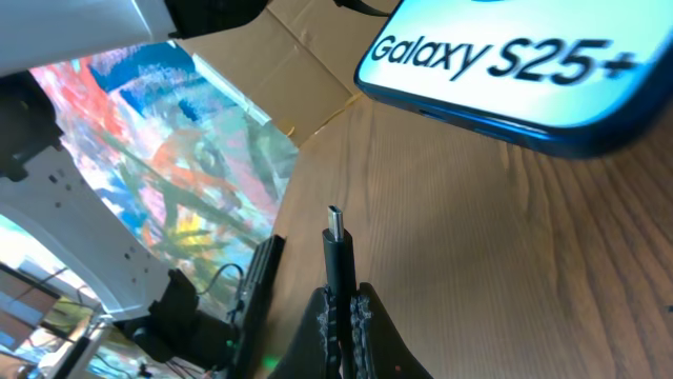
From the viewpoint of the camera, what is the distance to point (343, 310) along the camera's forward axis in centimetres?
8.9

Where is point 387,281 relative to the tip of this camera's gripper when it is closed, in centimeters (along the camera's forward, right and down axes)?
(26.7, 5.8, 6.5)

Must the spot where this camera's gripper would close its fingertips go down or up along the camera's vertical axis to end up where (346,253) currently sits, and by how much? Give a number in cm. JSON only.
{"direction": "up", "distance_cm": 1.8}

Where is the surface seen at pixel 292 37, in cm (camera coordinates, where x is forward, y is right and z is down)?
(73.7, -8.7, -32.5)

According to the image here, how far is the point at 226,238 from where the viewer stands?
48.86 inches

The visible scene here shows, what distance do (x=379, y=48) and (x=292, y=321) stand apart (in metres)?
0.410

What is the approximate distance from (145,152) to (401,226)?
926 millimetres

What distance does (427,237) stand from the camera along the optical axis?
35.8 centimetres

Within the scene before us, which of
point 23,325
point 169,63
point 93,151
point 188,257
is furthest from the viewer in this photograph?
point 23,325

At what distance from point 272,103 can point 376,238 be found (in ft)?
1.798

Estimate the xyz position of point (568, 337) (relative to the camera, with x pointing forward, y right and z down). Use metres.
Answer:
(0.214, 0.149, 0.095)

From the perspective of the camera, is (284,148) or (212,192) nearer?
(284,148)

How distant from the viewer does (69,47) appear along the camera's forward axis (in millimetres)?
205

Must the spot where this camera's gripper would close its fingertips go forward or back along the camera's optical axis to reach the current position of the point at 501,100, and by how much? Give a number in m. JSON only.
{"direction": "back", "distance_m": 0.034}

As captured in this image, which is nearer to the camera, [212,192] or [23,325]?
[212,192]

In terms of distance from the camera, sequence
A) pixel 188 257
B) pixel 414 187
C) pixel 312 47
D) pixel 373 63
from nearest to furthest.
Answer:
pixel 373 63
pixel 414 187
pixel 312 47
pixel 188 257

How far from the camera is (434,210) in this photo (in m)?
0.375

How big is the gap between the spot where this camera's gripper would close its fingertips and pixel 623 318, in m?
0.205

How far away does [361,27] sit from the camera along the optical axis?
2.307ft

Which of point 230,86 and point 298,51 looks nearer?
point 298,51

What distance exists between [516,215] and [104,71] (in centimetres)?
101.0

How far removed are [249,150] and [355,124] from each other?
0.387 meters

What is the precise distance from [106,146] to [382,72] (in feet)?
3.931

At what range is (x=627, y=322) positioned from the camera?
0.197 metres

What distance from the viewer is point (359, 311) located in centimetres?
8.2

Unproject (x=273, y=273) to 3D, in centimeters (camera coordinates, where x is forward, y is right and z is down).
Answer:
(55.8, -9.7, 14.0)

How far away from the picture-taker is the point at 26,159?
28.9 cm
